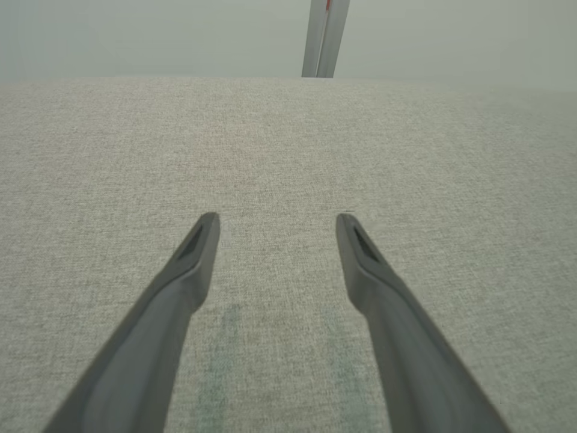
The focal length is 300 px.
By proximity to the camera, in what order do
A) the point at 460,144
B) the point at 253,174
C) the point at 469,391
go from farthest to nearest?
the point at 460,144
the point at 253,174
the point at 469,391

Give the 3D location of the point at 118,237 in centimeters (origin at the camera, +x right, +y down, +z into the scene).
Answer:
(-9.5, 1.2, 15.7)

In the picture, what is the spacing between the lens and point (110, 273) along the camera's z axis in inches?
5.65

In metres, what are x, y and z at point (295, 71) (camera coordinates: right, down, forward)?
(0.016, -0.319, 0.632)

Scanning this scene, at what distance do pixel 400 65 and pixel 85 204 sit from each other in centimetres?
71.1

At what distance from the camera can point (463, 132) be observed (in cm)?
27.7

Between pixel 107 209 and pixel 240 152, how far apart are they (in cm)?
9.9

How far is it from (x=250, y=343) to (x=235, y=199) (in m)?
0.088

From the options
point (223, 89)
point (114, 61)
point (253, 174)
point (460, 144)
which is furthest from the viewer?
point (114, 61)

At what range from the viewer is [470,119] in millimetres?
299

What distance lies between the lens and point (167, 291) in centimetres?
7.1

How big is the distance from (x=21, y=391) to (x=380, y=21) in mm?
740

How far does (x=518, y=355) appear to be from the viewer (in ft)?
0.474

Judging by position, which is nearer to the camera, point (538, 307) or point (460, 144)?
point (538, 307)

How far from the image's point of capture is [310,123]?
259mm

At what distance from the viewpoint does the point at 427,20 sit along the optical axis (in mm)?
605

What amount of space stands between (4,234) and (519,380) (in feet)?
0.900

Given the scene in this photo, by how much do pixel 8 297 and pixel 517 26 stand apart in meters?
0.947

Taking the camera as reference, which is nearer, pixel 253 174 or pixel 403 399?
pixel 403 399

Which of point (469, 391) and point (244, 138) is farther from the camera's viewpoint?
point (244, 138)

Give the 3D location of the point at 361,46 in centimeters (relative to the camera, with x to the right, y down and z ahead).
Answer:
(15.8, -36.9, 62.3)

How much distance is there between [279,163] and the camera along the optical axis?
214 millimetres

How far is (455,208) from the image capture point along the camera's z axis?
20.2 centimetres
